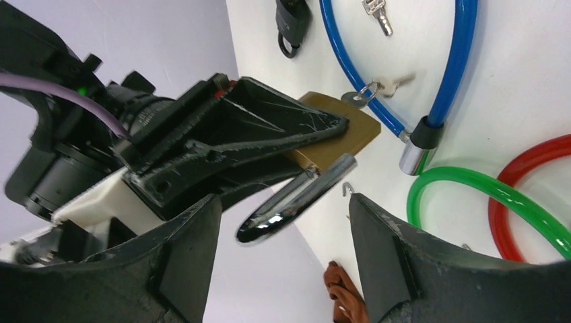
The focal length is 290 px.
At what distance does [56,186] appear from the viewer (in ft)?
0.683

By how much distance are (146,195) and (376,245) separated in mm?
127

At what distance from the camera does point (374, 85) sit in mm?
305

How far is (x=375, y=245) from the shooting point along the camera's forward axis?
0.103 meters

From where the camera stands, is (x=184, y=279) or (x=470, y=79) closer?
(x=184, y=279)

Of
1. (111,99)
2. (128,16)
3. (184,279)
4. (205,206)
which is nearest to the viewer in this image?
(184,279)

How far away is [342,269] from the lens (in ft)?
2.045

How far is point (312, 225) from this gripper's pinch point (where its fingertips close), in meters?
0.572

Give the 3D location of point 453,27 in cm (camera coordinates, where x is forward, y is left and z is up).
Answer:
(20.0, -11.3, 9.3)

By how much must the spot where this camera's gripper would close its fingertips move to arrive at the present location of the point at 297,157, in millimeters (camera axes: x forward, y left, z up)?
(34, -7, 22)

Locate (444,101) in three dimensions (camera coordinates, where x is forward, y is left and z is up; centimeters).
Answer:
(22.7, -12.1, 4.8)

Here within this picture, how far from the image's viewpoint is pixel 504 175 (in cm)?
21.2

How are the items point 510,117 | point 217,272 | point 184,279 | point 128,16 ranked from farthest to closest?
point 217,272 > point 128,16 > point 510,117 > point 184,279

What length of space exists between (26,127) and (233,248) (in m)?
0.571

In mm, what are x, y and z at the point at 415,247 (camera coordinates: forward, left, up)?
(79, -34, -23)

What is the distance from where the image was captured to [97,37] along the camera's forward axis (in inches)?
24.12

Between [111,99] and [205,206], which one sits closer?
[205,206]

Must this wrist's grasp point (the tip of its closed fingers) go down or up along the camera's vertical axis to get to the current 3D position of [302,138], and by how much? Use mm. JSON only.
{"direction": "up", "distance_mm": 33}

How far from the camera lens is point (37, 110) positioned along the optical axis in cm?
20.8

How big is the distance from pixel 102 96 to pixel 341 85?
10.13 inches

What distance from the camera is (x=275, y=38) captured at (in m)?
0.475

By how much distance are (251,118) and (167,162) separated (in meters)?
0.058

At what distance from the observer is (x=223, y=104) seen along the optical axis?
0.188 meters

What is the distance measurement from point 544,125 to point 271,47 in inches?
16.28

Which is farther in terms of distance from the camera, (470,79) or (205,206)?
(470,79)

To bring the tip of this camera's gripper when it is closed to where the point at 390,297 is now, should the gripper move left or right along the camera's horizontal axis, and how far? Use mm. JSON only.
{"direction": "right", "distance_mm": 33}

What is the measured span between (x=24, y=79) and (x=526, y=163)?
0.323 meters
